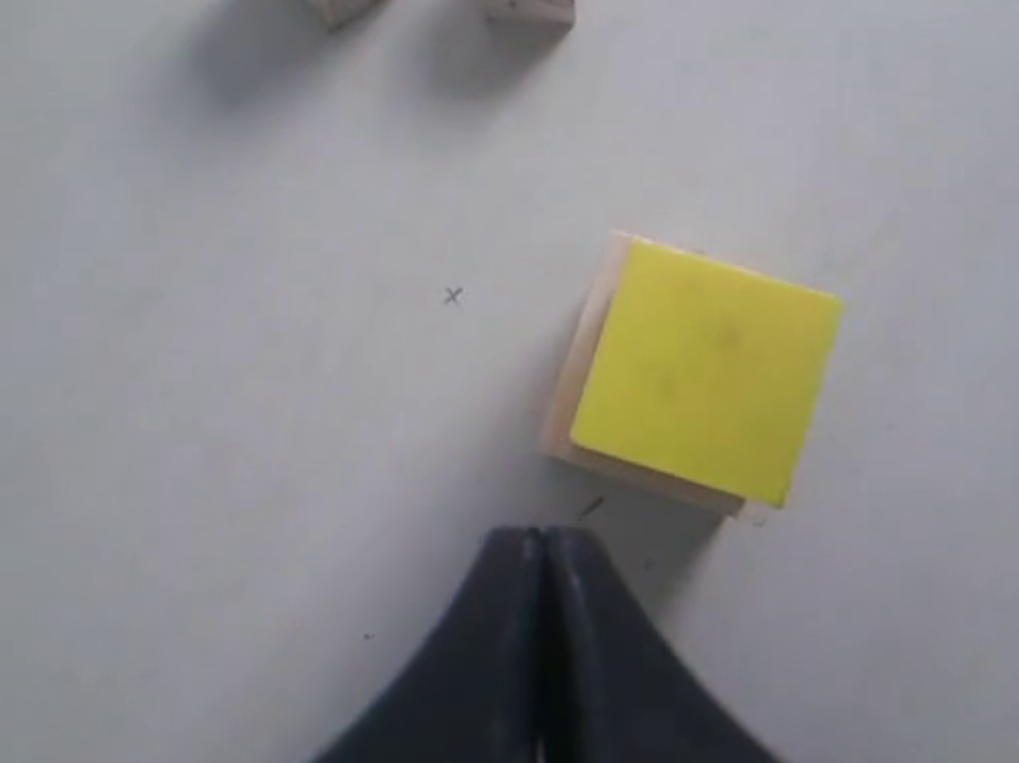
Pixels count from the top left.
the yellow cube span across = 5.9 centimeters
distance from camera to the yellow cube = 26.6 centimeters
